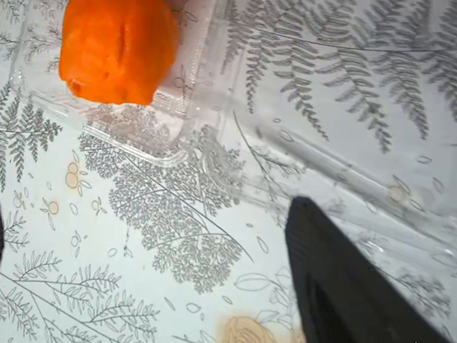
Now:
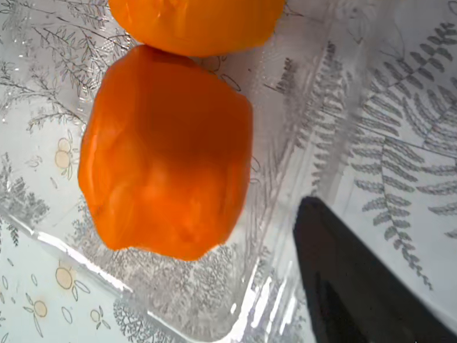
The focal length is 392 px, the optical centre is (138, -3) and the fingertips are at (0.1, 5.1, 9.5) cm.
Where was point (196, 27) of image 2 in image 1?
out of view
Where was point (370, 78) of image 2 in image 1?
[281, 0]
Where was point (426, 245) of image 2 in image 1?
[322, 109]
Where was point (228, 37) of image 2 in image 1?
out of view
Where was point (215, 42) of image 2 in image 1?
out of view
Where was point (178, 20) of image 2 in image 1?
out of view
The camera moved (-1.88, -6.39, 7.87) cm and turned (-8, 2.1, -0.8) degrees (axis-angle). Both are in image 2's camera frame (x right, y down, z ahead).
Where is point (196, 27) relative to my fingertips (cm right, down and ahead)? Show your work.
In image 1: out of view, so can't triangulate
Estimated depth ≈ 14.5 cm
Right of the camera = (x − centre x) × depth ÷ focal length = (196 − 138) × 14.5 ÷ 392 = 2.1 cm
Down from the camera = (y − centre y) × depth ÷ focal length = (27 − (-3)) × 14.5 ÷ 392 = 1.1 cm
Offset = (right, down, depth) − fingertips = (2.1, 1.1, 14.5) − (0.1, 5.1, 9.5) = (2.0, -4.0, 5.0) cm
If I closed now, would that point be between the fingertips? no
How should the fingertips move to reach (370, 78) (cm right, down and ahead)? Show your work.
In image 1: (281, 0)
Lens distortion: small
Without the rotation = (281, 0) rotated by (8, -2.1, 0.8) degrees = (266, -53)
Disparity in y = -53 − 78 = -131 px
Pixels from centre = -53 − (-3) = -50 px
Depth = (focal length × move down − pixels from centre × move ahead) ÷ disparity = (392 × (-6.39) − (-50) × 7.87) ÷ (-131) = (-2504.88 − (-393.5)) ÷ (-131) = -2111.38 ÷ (-131) = 16.1 cm
Right of the camera ≈ 9.5 cm
Down from the camera ≈ 3.1 cm
Offset = (right, down, depth) − fingertips = (9.5, 3.1, 16.1) − (0.1, 5.1, 9.5) = (9.4, -2.0, 6.6) cm
If I closed now, would that point be between the fingertips? no
